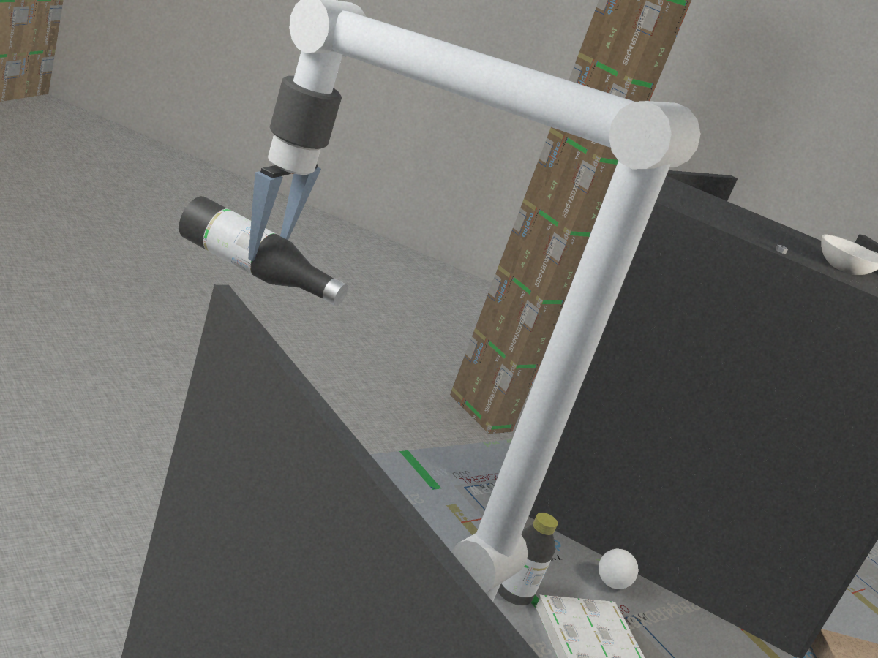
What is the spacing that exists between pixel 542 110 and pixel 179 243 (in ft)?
10.054

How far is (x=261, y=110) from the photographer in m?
4.578

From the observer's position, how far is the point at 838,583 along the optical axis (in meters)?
1.378

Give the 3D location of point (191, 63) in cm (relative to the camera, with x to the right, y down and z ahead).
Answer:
(-115.2, -123.3, 460.6)

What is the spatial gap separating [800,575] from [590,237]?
2.353 ft

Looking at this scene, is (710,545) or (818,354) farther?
(710,545)

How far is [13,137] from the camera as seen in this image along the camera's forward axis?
13.894ft

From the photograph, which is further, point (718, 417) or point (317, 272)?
point (718, 417)

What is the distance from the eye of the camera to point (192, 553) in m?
1.294

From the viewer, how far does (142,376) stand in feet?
9.529

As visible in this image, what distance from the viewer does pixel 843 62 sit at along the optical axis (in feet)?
12.520

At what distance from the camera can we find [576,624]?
51.57 inches

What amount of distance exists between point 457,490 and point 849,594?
68.2cm

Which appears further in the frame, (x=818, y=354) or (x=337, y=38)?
(x=818, y=354)

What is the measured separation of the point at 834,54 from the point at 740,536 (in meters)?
2.967

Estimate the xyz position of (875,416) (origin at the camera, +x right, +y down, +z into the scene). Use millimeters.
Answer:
(571, 114, 1297)

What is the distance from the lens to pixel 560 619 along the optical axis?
1.308m
